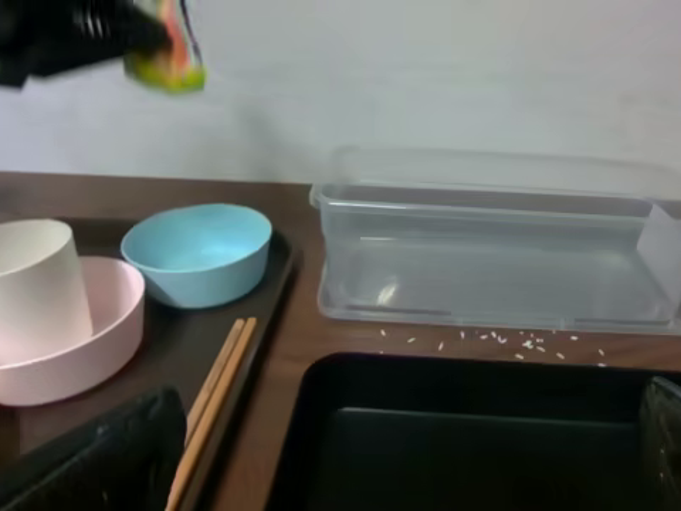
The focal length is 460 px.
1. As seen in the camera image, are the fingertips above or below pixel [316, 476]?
Above.
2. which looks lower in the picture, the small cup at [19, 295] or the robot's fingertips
The robot's fingertips.
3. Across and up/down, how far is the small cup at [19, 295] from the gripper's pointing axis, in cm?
22.2 cm left, 6.0 cm down.
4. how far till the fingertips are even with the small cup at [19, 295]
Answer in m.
0.156 m.
